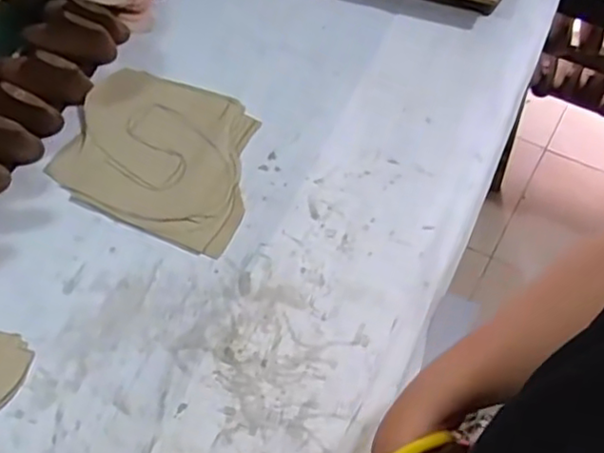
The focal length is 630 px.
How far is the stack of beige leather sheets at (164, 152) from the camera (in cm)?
79.5
